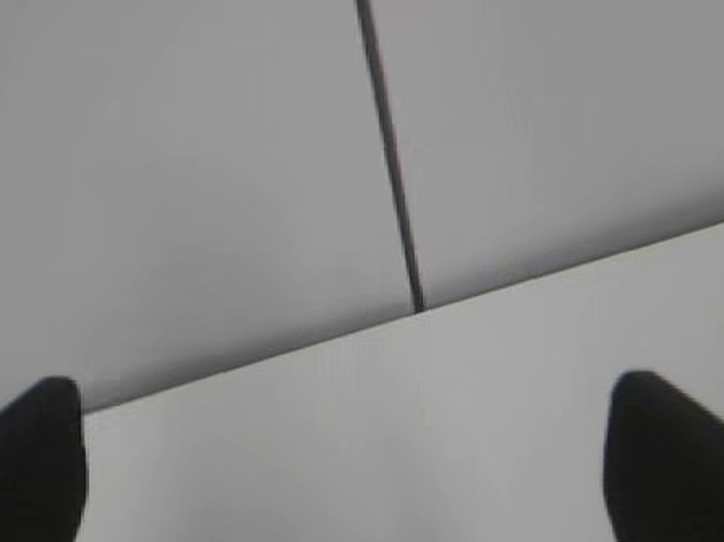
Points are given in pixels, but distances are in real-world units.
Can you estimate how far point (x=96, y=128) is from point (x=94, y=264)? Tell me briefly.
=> Somewhere around 3 in.
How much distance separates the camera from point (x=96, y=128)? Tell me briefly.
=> It's 13 in away.
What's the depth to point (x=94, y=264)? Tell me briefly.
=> Its depth is about 15 in.
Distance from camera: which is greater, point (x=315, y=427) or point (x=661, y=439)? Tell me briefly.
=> That would be point (x=315, y=427).
